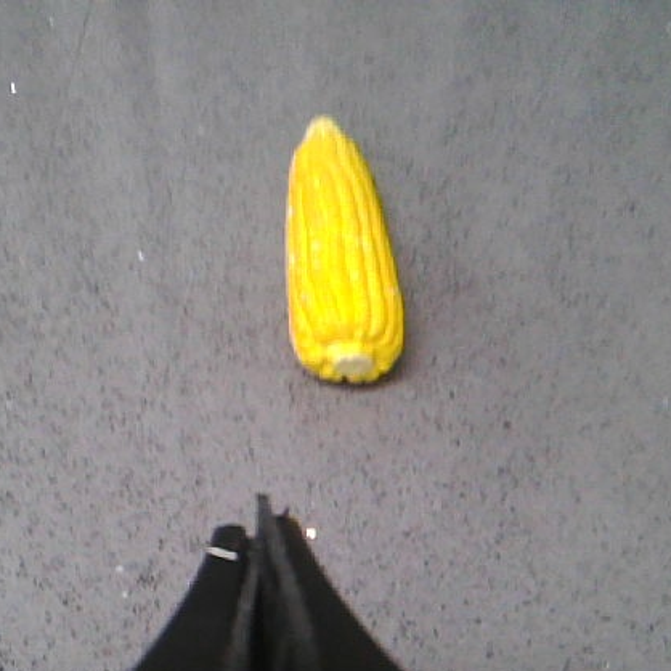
The width of the corn is 5 centimeters.
From the lens, the corn is about 34 centimeters away.
